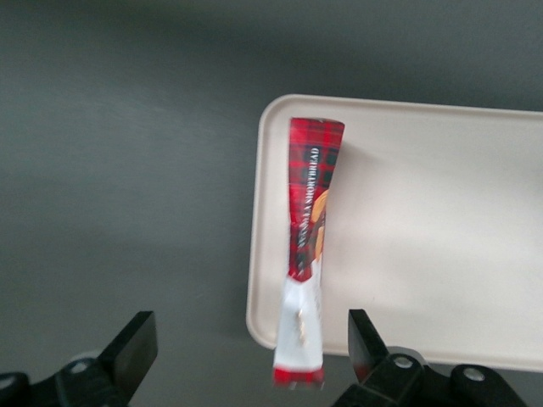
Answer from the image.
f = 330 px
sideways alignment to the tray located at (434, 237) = 7.1 inches to the right
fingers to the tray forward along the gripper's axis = 7.1 inches
